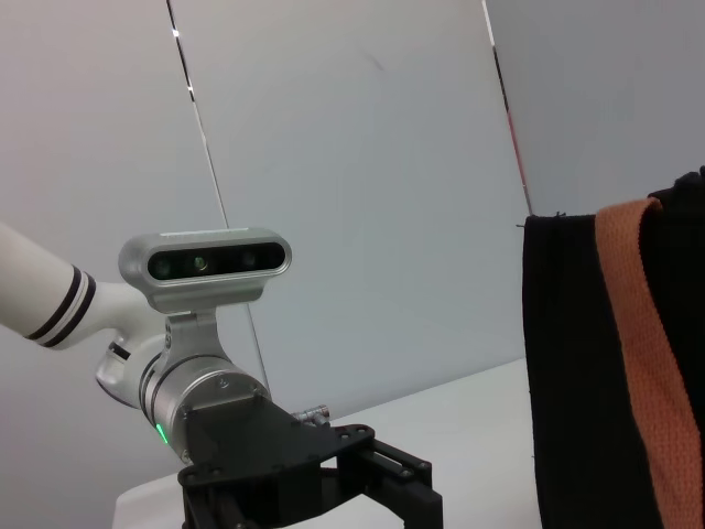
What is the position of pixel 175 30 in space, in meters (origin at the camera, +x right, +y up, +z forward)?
(-0.222, 0.284, 0.810)

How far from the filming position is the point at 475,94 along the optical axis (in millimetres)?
909

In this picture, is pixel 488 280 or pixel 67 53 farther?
pixel 488 280

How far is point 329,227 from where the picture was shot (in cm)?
86.6

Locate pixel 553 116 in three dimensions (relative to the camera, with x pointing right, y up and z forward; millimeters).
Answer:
(245, 190, 849)

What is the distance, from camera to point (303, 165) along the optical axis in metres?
0.853

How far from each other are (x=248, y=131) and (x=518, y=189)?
37.8cm

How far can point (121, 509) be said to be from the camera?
2.517ft

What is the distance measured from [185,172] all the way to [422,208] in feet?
1.018

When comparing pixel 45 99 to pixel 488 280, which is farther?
pixel 488 280

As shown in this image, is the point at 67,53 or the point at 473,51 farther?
the point at 473,51

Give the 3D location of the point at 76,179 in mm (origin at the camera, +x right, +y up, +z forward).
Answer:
(-330, 101, 784)

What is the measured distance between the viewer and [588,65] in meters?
0.778

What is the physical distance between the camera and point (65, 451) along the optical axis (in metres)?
0.804

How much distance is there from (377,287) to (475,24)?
37.7 centimetres

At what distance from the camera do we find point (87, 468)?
2.660 feet

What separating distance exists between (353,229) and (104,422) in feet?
1.271

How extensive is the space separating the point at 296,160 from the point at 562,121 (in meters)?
0.337

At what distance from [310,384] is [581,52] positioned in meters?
0.523

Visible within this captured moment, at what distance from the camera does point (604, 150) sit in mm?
790

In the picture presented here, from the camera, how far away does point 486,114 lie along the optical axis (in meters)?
0.914
